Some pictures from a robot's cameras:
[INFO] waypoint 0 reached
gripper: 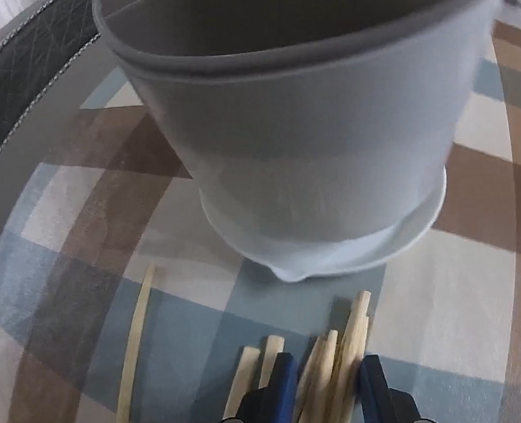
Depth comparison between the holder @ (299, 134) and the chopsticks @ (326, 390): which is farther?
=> the chopsticks
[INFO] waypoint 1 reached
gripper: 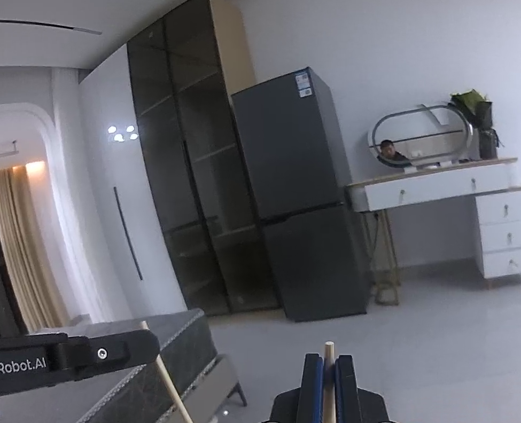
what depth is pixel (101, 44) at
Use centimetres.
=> approx. 233.3 centimetres
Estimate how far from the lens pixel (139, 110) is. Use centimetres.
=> approx. 229.2 centimetres
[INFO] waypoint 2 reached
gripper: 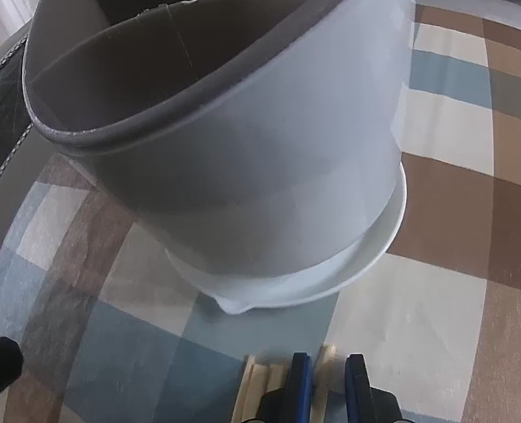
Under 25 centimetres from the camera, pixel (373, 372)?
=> yes
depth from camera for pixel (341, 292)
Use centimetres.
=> approx. 13.3 centimetres
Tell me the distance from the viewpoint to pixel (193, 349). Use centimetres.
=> approx. 13.7 centimetres
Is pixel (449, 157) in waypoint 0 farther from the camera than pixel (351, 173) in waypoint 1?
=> no
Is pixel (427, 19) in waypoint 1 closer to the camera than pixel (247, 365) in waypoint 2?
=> no
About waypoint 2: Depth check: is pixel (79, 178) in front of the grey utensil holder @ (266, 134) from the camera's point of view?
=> no
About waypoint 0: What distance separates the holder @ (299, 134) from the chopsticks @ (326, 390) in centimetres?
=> approx. 9.5 centimetres
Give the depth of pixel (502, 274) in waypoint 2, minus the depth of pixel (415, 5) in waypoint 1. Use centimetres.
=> -167.5 centimetres
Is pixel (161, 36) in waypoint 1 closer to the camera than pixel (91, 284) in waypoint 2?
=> no
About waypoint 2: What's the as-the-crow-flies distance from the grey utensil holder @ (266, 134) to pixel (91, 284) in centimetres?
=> approx. 16.2 centimetres
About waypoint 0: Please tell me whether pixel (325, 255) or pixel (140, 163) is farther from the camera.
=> pixel (140, 163)
